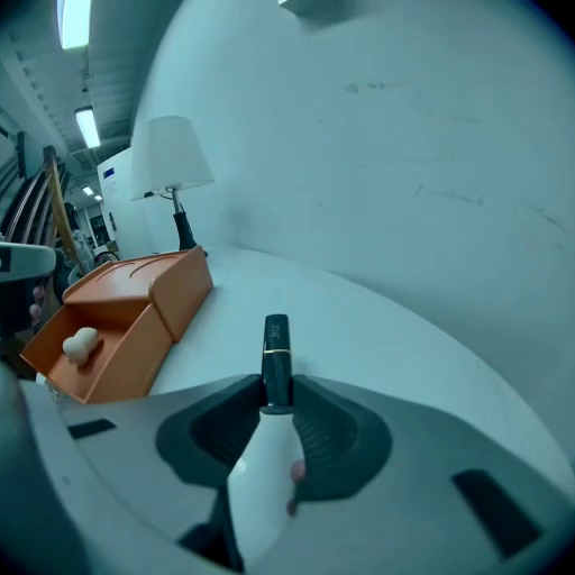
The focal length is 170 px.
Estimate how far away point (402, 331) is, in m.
0.178
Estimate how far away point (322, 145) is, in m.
0.228
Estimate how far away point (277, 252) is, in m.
0.413
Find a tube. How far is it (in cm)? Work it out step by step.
Position in the image: (274, 357)
Edge pixels: (262, 364), (291, 364)
Span in the image = 291 - 262 = 29 px
Real span ~ 2.0 cm
Depth = focal length * real span / span in the image = 170 * 2.0 / 29 = 11.7 cm
